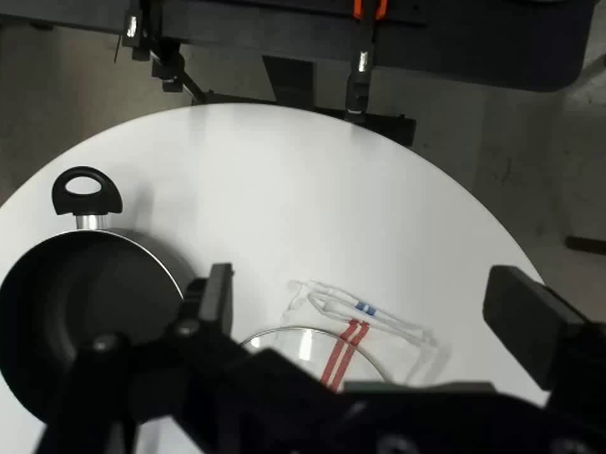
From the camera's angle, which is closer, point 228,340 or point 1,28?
point 228,340

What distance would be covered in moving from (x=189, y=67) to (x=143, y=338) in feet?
3.12

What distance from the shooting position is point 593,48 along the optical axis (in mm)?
1293

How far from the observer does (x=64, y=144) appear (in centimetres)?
138.0

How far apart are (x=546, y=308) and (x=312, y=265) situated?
1.544 ft

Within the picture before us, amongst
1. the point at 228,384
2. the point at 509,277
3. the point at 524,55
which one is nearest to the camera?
the point at 228,384

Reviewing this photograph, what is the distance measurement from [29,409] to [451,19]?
0.61 metres

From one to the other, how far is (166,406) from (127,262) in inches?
21.48

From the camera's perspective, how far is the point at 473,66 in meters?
0.42

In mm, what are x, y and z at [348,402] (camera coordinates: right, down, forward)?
(8, 33, 86)

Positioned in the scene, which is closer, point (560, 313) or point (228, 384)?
point (228, 384)

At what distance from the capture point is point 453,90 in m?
1.32

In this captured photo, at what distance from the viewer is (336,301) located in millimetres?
575

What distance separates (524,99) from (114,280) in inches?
46.50

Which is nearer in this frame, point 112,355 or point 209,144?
point 112,355

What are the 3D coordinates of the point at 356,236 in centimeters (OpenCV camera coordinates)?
(6.8, 1.2, 59.4)

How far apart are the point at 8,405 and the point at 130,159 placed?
0.40 m

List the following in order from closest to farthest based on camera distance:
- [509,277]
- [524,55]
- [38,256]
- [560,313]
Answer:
[560,313]
[509,277]
[524,55]
[38,256]

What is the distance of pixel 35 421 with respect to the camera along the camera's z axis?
25.13 inches

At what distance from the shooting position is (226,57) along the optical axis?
1.33 meters

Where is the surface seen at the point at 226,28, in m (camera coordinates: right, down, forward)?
(-0.074, -0.192, 0.444)

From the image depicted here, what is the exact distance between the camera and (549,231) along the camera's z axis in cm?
131.1

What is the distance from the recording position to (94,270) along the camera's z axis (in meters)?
0.62
